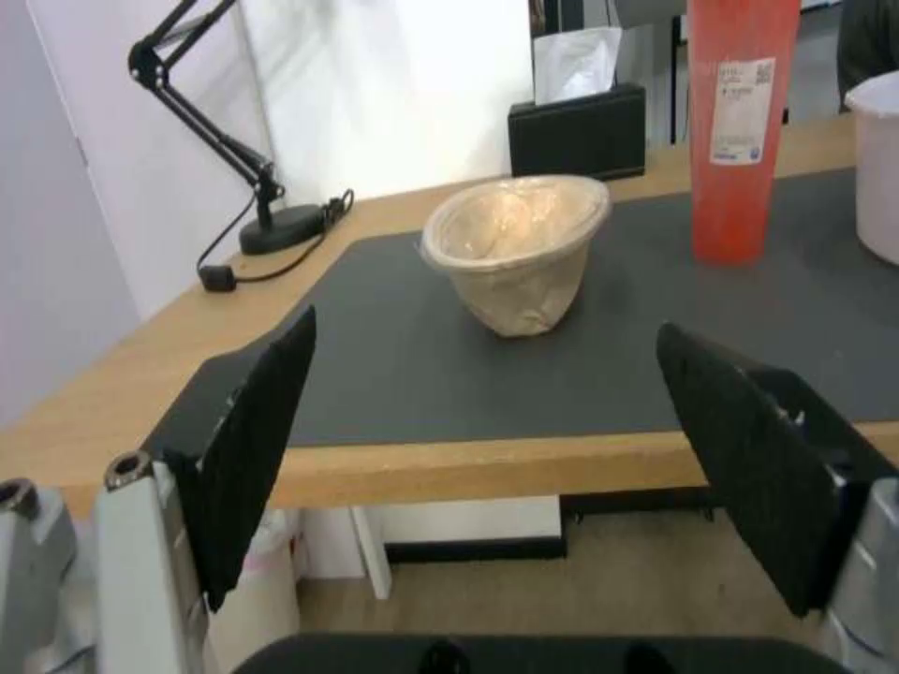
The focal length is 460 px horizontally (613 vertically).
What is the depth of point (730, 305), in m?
0.35
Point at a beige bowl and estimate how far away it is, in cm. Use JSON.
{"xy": [510, 240], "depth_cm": 45.0}
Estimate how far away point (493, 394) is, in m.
0.32
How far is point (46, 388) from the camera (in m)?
0.82
